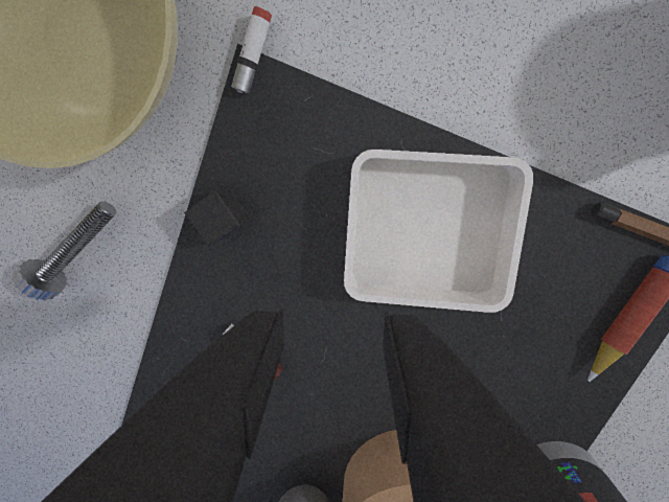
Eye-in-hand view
farther from camera: the bolt at [47, 273] or the battery at [251, 49]?
the bolt

How far away from the viewer does the point at [284, 144] sit? Round it. Spell it out.
twenty-three centimetres

What is the direct line distance between the tray at [436, 229] and the bolt at [47, 273]? Round it. Spell it out.
twenty-five centimetres

How far away does the point at [84, 137] sit from the point where this was shot? Round it. Spell it out.
twenty-two centimetres

dist the marker at [633, 317] to the battery at [251, 49]? Round it. Spell it out.
twenty-seven centimetres

